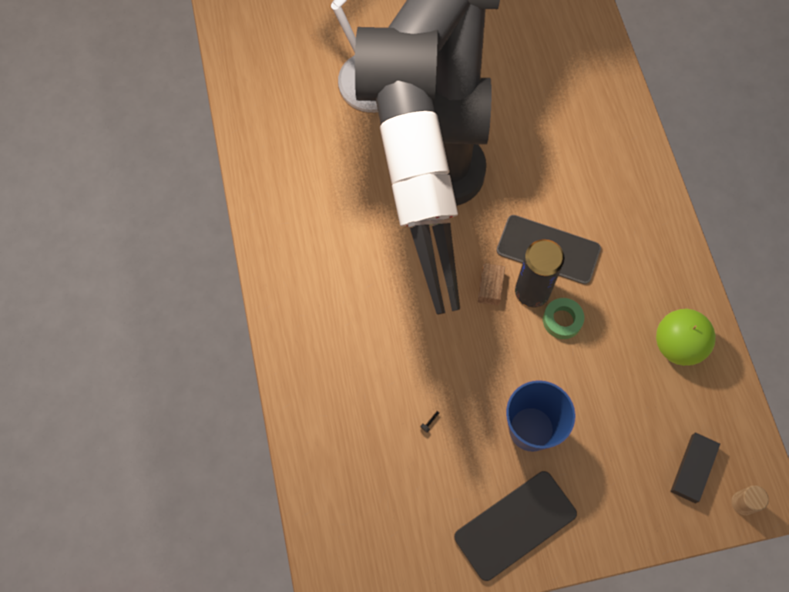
### Identify the one closer to the camera: the cylinder at (750, 500) or the phone at (571, 243).
The cylinder

### Give the depth of the block at (695, 468) relative to the camera.
~1.23 meters

### What's the camera depth reading for pixel (153, 412)?
~2.25 meters

### What's the camera's distance to the can at (538, 273)?
~1.21 meters

### Is pixel (617, 64) or pixel (544, 471) the nearer one?
Pixel (544, 471)

### From this vantage point, how far off is pixel (602, 211)?
~1.39 meters

